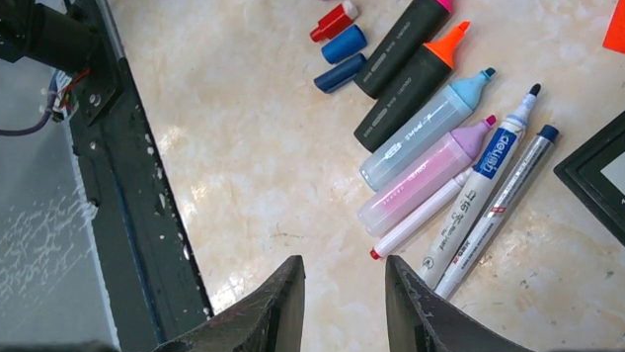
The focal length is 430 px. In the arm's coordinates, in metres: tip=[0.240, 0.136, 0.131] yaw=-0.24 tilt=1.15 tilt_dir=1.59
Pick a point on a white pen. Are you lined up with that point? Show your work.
White pen: pixel (483, 233)
Going straight down, the gripper lands at: (446, 279)
Offset right in the picture ≈ 0.023 m
Offset up in the picture ≈ 0.024 m
Picture right, in the arm's axes = (cos(yaw), sin(yaw)) = (cos(-0.24), sin(-0.24)) = (0.971, -0.238)
Picture up, in the arm's axes = (-sin(yaw), cos(yaw)) = (0.238, 0.971)
Move = offset right · picture right + offset up · picture up = 0.023 · (0.971, -0.238) + 0.024 · (0.238, 0.971) = (0.028, 0.018) m
Goal = tip + move = (0.240, 0.136) + (0.028, 0.018) = (0.268, 0.154) m
Distance to move = √(0.028² + 0.018²) = 0.033 m
Lined up (within 0.02 m)? 0.033 ≥ 0.02, so no
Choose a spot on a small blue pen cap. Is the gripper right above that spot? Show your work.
Small blue pen cap: pixel (349, 42)
Going straight down, the gripper lands at: (446, 279)
Offset right in the picture ≈ -0.062 m
Offset up in the picture ≈ 0.169 m
Picture right, in the arm's axes = (cos(yaw), sin(yaw)) = (cos(-0.24), sin(-0.24)) = (0.971, -0.238)
Picture up, in the arm's axes = (-sin(yaw), cos(yaw)) = (0.238, 0.971)
Move = offset right · picture right + offset up · picture up = -0.062 · (0.971, -0.238) + 0.169 · (0.238, 0.971) = (-0.020, 0.179) m
Goal = tip + move = (0.240, 0.136) + (-0.020, 0.179) = (0.220, 0.315) m
Distance to move = √((-0.020)² + 0.179²) = 0.180 m
Lined up (within 0.02 m)? 0.180 ≥ 0.02, so no
